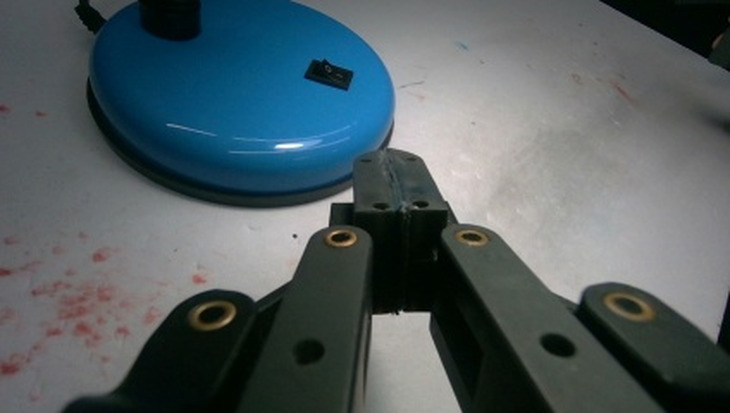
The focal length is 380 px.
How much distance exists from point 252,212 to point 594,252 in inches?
6.68

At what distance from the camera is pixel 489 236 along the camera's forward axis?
7.8 cm

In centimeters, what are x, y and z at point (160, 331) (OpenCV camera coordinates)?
(-3.1, 1.9, 5.6)

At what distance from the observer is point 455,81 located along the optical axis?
0.26 meters

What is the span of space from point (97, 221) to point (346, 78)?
0.12m

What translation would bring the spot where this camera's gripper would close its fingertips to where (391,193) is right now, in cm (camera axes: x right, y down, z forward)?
(0.2, 0.1, -1.8)

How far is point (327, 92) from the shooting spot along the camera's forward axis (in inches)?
6.83

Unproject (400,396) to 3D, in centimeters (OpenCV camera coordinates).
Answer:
(1.2, 6.3, 12.3)

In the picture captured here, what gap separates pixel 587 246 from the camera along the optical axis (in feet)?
0.63

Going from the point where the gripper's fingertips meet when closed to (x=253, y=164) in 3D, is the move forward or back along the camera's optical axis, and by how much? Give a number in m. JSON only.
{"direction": "forward", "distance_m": 0.036}

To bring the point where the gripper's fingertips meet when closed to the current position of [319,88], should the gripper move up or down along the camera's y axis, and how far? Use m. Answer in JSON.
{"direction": "up", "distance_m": 0.050}

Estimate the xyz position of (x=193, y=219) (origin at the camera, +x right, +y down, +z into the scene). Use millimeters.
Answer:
(-66, 5, 144)

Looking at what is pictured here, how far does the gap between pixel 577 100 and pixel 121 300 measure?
31.9cm

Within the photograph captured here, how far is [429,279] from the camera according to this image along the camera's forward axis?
3.41 inches

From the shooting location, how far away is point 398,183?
9.5 cm

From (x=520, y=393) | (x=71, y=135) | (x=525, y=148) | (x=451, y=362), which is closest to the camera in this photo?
(x=520, y=393)

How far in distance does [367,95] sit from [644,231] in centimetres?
17.5

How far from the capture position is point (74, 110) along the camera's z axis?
15.8 cm

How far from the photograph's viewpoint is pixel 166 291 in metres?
0.12

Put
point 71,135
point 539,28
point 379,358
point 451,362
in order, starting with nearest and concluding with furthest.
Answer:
point 451,362, point 379,358, point 71,135, point 539,28

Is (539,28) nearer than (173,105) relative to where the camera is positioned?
No

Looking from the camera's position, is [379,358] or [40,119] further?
[40,119]

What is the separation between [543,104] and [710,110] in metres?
0.21

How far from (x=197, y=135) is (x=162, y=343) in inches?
4.08

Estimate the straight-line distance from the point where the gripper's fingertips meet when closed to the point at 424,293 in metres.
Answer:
0.03

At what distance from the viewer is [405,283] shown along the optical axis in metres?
0.09
